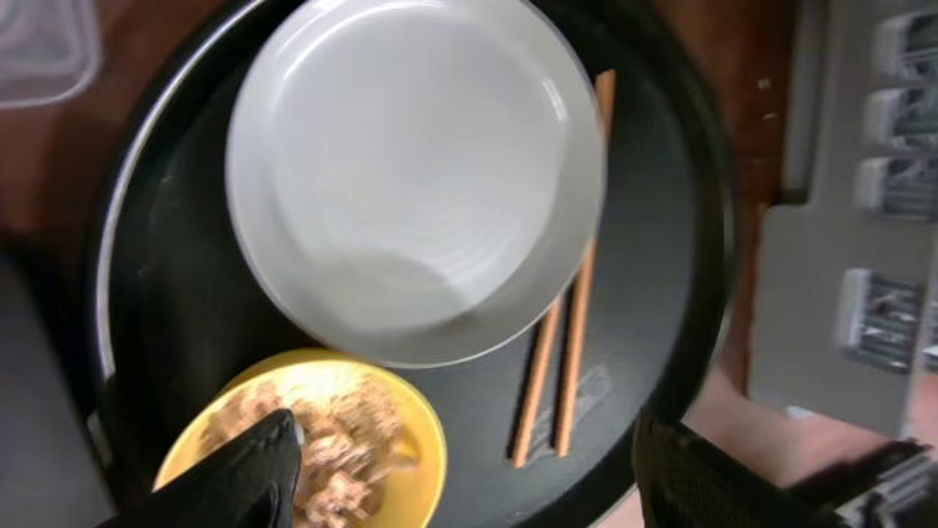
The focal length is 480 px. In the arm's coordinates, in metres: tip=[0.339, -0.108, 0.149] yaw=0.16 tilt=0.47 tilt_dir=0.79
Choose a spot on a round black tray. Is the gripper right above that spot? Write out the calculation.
Round black tray: pixel (186, 321)
Spot straight below the gripper: (347, 277)
Gap right in the image ≈ -0.071 m
Gap up in the image ≈ -0.016 m
Image right, in the arm's axes = (cos(yaw), sin(yaw)) = (cos(0.16), sin(0.16)) = (0.987, 0.159)
Image up, in the arm's axes = (-sin(yaw), cos(yaw)) = (-0.159, 0.987)
Move = gap right × image right + gap up × image up = -0.071 × (0.987, 0.159) + (-0.016) × (-0.159, 0.987) = (-0.068, -0.027) m
Goal = tip + move = (0.339, -0.108) + (-0.068, -0.027) = (0.271, -0.135) m
Distance to move = √((-0.068)² + (-0.027)²) = 0.073 m
Lined up (within 0.02 m)? 0.073 ≥ 0.02, so no
